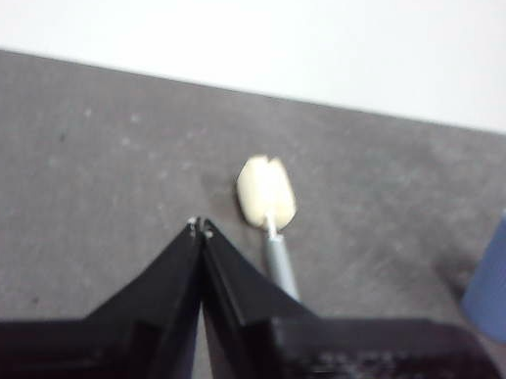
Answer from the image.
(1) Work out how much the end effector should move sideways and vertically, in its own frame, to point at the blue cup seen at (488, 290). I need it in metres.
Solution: Go 0.264m right and 0.196m down.
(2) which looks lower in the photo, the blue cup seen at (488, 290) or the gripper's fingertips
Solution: In the photo, the blue cup seen at (488, 290) appears lower than the gripper's fingertips.
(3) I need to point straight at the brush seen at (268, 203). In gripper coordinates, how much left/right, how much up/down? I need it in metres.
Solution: You'd move 0.070m right and 0.143m down.
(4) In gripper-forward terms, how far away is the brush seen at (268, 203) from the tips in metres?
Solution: Close to 0.289m.
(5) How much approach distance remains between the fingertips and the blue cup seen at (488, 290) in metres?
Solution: The blue cup seen at (488, 290) is 0.220m ahead.
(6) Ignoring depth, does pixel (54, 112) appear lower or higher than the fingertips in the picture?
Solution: Pixel (54, 112) is higher in the picture.
